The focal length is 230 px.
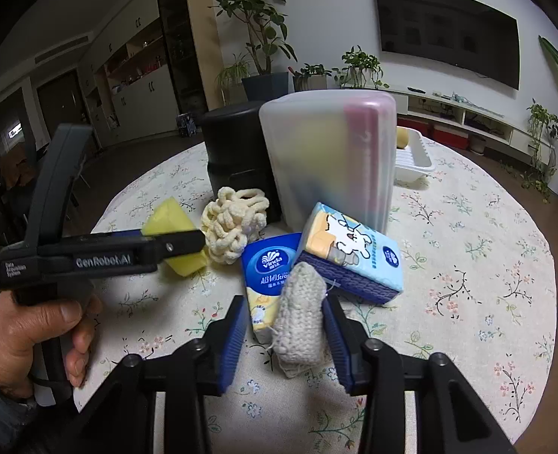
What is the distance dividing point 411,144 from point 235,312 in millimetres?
403

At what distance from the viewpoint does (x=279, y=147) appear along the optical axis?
0.168 metres

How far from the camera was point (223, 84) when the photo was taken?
2003 millimetres

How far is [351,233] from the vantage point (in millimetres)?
150

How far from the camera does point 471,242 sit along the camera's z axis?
174mm

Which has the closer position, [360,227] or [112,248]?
[112,248]

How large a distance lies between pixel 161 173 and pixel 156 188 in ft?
0.201

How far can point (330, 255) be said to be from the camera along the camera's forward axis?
0.131 meters

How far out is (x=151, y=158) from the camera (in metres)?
2.027

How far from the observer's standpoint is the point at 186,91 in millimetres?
2142

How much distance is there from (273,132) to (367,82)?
1.787 m

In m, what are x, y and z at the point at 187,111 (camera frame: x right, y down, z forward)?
(-1.064, -1.358, 2.309)

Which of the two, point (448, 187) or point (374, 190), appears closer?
point (374, 190)

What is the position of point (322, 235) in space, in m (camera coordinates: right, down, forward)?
(0.027, 0.005, 0.139)

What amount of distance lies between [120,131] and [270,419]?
4316 millimetres

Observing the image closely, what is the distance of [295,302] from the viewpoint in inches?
4.29

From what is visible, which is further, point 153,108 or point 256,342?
point 153,108

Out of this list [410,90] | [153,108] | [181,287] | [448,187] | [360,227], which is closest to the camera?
[360,227]

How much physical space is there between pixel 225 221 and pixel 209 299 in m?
0.062

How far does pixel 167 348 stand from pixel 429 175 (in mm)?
366

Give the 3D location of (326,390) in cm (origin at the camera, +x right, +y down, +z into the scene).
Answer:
(2.8, 9.5, 10.8)

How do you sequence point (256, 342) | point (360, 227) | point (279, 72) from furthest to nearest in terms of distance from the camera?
point (279, 72)
point (360, 227)
point (256, 342)

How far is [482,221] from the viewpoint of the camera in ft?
0.631
